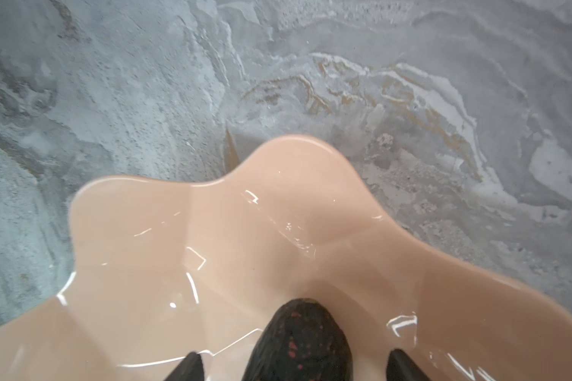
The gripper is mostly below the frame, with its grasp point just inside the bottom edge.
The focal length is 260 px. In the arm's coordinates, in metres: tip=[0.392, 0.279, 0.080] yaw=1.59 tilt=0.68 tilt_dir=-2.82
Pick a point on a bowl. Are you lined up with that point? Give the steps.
Bowl: at (192, 257)
Going straight down, the gripper lands at: (293, 361)
Offset right in the picture ≈ -0.060 m
Offset up in the picture ≈ 0.039 m
Picture right, in the arm's axes = (cos(yaw), sin(yaw)) = (cos(1.59), sin(1.59)) = (-0.019, 1.000)
Picture up, in the arm's axes = (-sin(yaw), cos(yaw)) = (-1.000, -0.019)
Move = offset right × picture right + offset up × picture up = -0.060 × (-0.019, 1.000) + 0.039 × (-1.000, -0.019) = (-0.038, -0.061) m
Target = tip + move = (0.392, 0.279) + (-0.038, -0.061) = (0.354, 0.218) m
Distance to move = √((-0.038)² + (-0.061)²) = 0.072 m
Lined up (within 0.02 m)? 0.072 ≥ 0.02, so no
